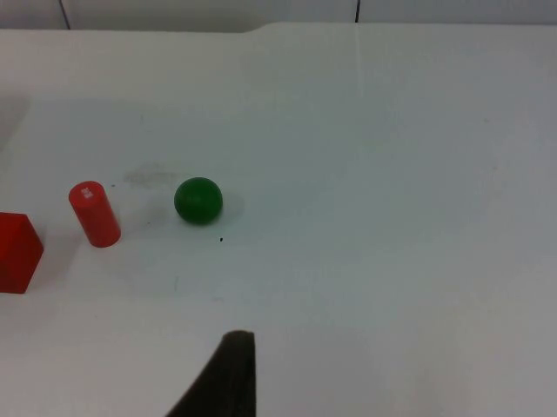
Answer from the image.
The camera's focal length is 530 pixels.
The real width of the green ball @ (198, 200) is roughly 4.3 centimeters.
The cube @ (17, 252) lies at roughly 43.2 centimeters from the camera.
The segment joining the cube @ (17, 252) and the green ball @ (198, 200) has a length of 15.2 centimeters.
